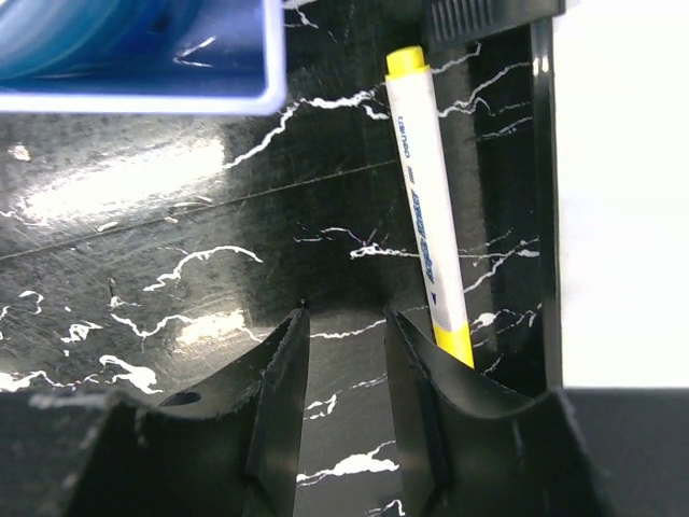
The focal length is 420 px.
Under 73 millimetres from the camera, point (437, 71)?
no

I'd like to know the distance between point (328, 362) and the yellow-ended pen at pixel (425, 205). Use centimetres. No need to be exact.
7 centimetres

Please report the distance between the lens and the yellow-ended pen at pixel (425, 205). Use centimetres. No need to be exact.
13 centimetres

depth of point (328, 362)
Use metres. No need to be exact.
0.16 metres

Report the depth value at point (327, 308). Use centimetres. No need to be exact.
15 centimetres

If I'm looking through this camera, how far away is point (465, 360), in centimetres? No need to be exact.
15 centimetres

